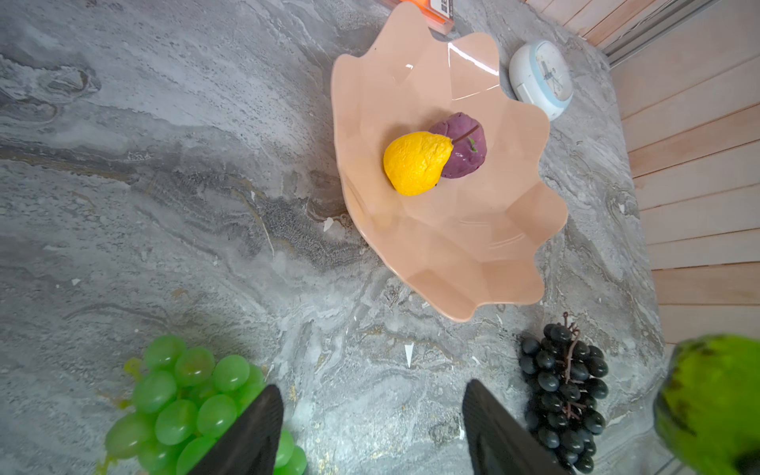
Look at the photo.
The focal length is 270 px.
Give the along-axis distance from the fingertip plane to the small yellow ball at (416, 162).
165 millimetres
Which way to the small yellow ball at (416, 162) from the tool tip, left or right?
right
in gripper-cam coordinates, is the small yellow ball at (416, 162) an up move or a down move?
up
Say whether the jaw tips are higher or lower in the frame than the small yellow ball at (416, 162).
lower
